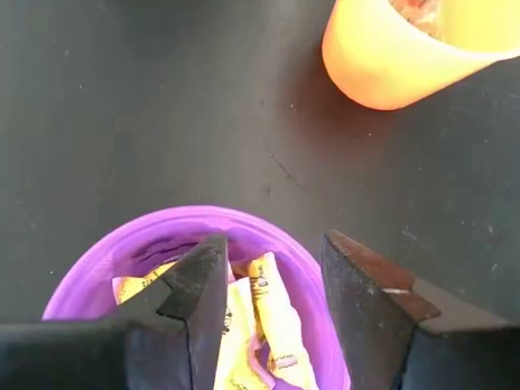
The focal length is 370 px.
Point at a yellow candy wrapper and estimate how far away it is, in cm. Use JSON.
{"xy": [288, 362], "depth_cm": 19.3}
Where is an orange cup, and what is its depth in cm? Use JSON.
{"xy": [390, 64], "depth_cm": 25.9}
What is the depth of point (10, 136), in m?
0.284
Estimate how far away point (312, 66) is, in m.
0.331
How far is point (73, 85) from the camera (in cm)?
29.9
